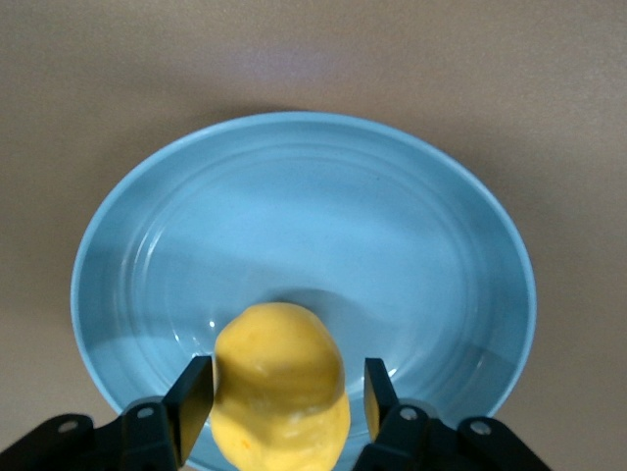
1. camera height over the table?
6.1 in
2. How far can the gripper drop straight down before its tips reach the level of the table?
1.1 in
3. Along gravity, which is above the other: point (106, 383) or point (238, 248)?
point (106, 383)
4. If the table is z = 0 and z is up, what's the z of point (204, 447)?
0.7 in
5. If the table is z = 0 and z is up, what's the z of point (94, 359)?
0.9 in
